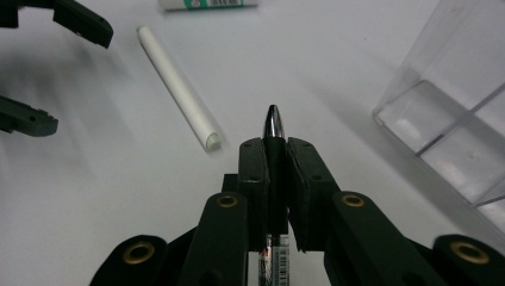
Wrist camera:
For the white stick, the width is 0.6 inches.
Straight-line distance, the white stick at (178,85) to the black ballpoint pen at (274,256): 6.4 inches.
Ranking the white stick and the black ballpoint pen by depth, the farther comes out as the white stick.
